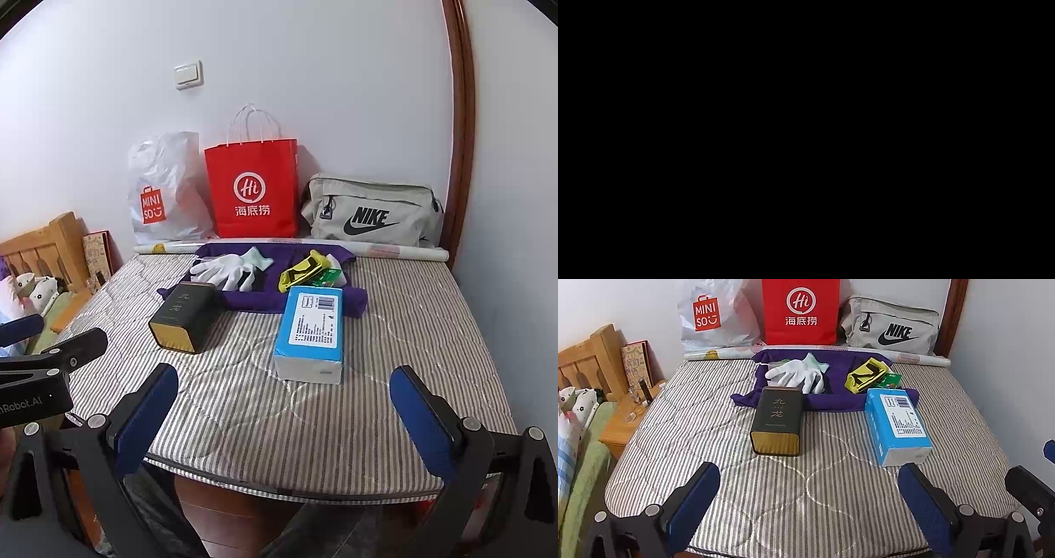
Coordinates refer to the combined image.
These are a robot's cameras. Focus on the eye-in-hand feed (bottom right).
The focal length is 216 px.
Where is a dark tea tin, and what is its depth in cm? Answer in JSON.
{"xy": [776, 422], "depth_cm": 34.1}
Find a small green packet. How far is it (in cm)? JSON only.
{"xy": [893, 380], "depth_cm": 46.0}
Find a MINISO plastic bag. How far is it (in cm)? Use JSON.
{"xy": [714, 299], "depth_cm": 50.5}
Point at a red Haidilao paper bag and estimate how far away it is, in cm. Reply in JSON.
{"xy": [801, 303], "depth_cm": 58.4}
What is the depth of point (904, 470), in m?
0.10
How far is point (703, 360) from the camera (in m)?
0.60
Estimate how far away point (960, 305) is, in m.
0.62
